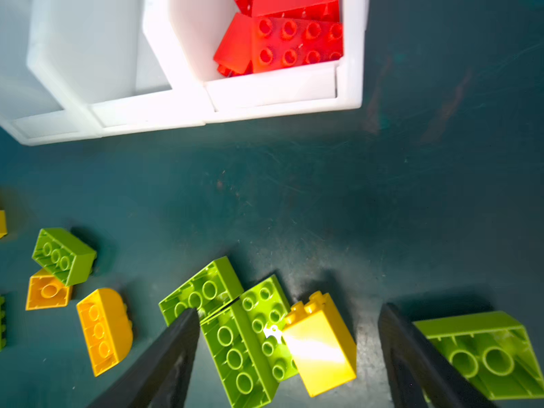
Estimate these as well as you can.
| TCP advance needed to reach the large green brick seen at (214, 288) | 2.8 inches |
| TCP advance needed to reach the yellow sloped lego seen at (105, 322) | 3.0 inches |
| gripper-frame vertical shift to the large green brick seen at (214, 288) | 2.5 inches down |
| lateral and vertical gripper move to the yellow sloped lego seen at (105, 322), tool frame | 6.2 inches left; 4.3 inches down |
